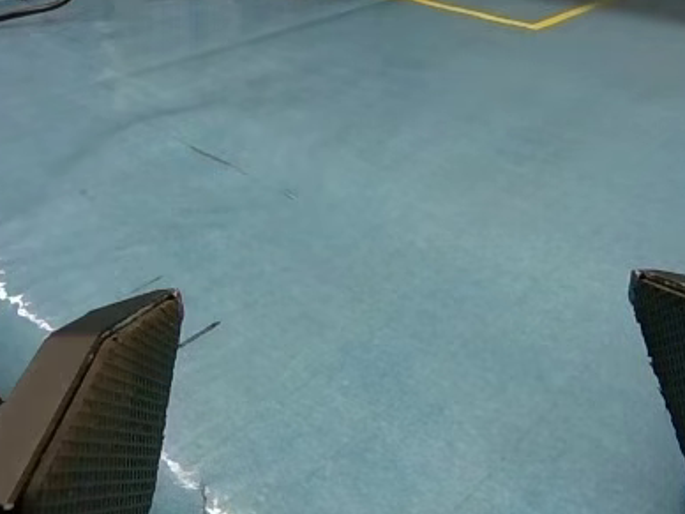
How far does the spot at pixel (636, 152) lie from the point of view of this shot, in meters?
0.377 m.
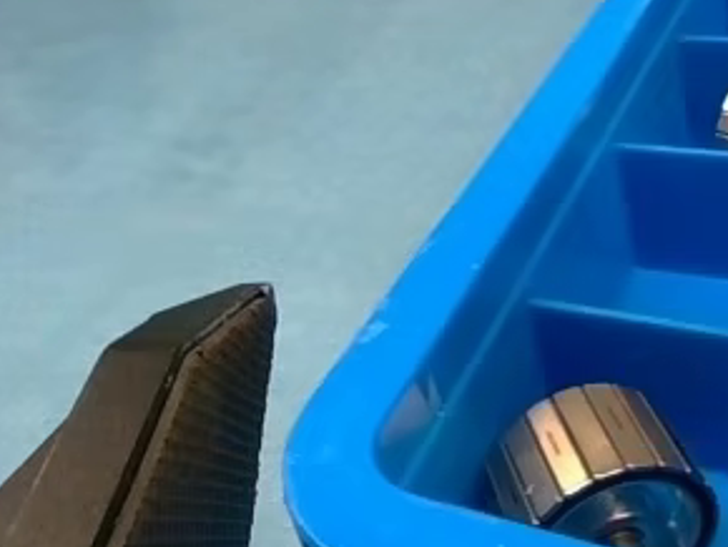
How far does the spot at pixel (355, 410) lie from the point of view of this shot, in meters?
0.144 m.
